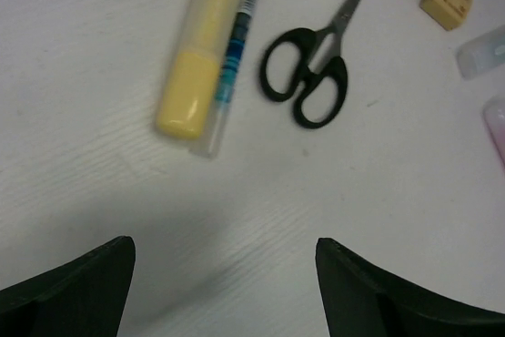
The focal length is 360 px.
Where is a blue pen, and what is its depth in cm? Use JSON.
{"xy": [206, 147], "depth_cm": 19.3}
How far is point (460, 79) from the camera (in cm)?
26.1
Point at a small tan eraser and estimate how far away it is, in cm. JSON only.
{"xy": [447, 3], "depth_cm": 24.0}
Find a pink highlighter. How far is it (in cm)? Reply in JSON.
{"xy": [501, 114], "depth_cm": 26.7}
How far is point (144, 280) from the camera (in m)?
0.19
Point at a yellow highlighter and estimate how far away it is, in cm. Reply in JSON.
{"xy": [190, 89], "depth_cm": 17.7}
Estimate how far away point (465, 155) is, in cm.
26.4
